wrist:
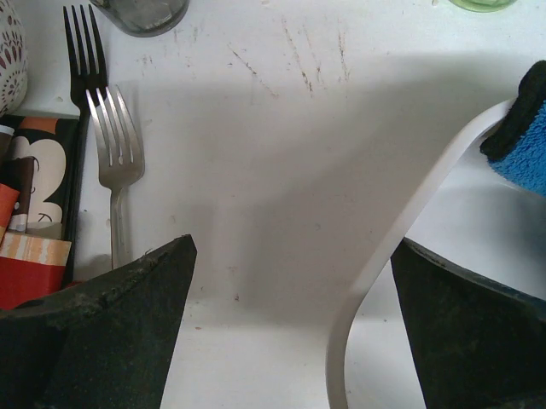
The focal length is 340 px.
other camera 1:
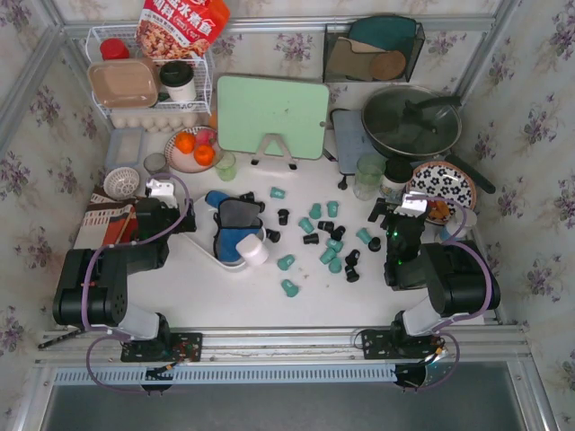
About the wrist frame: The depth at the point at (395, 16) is eight inches.
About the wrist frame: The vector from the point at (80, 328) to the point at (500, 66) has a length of ten inches.
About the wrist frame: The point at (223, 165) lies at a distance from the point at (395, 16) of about six inches.
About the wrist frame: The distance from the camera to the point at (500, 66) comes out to eight inches.
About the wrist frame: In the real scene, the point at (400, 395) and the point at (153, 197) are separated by seven inches, point to point.
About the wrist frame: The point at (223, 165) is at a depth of eight inches.
